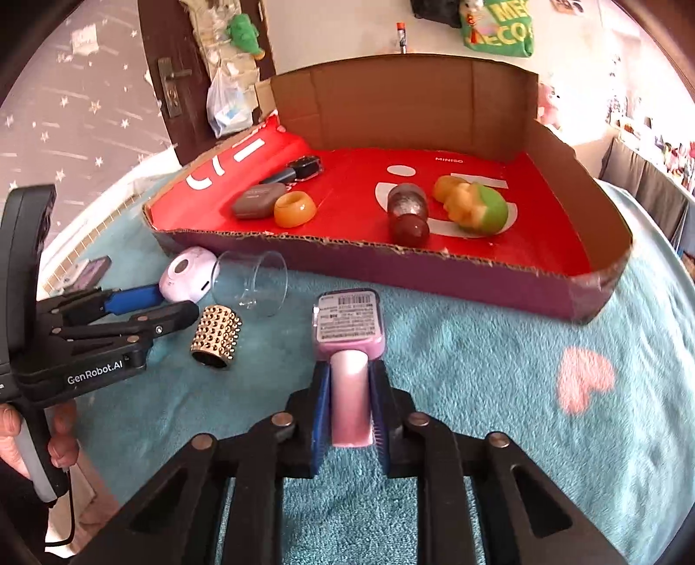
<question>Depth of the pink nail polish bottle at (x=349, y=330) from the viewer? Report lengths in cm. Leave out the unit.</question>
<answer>11.9</answer>
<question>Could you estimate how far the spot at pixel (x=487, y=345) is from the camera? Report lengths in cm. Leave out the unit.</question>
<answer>12.8</answer>
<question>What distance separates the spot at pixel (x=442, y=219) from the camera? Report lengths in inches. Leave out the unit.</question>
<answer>7.8</answer>
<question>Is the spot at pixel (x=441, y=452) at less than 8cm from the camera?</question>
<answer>yes</answer>
